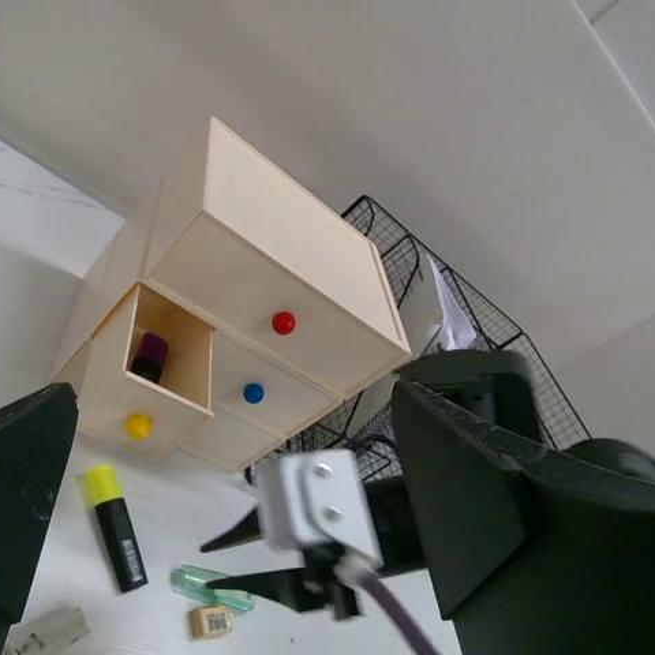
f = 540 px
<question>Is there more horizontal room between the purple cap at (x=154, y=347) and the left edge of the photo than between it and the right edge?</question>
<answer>no</answer>
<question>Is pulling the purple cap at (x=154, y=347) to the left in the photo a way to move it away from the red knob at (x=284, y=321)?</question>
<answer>yes</answer>
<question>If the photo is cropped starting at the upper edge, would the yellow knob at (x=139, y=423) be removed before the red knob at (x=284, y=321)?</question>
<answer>no</answer>
